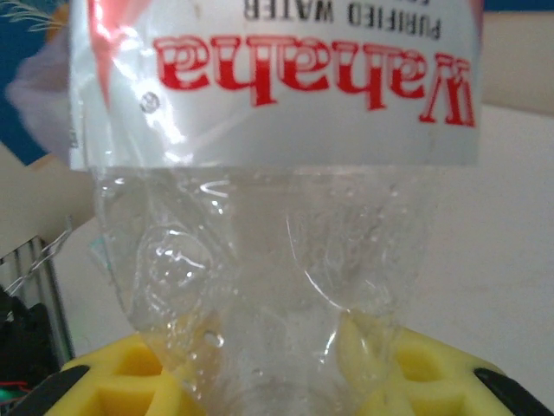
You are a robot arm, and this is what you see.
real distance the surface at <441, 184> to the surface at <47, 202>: 0.71 meters
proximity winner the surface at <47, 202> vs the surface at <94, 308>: the surface at <94, 308>
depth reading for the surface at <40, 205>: 0.66 meters
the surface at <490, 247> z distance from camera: 0.37 meters
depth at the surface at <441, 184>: 0.46 meters
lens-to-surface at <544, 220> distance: 0.38 meters
